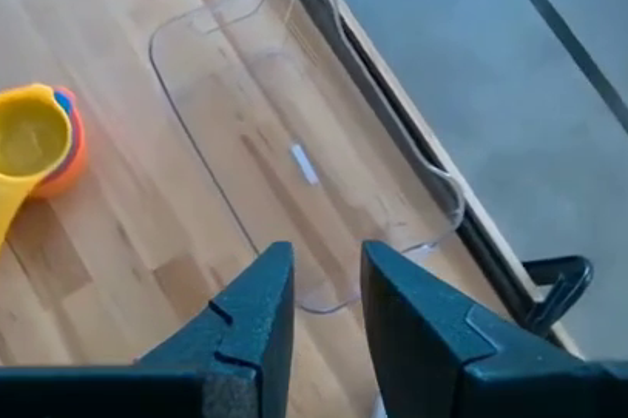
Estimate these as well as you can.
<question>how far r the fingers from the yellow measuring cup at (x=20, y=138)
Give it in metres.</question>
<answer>0.379</answer>
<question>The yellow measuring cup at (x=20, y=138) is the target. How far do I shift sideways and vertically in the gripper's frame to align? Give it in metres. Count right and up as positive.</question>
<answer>(-0.228, -0.058)</answer>
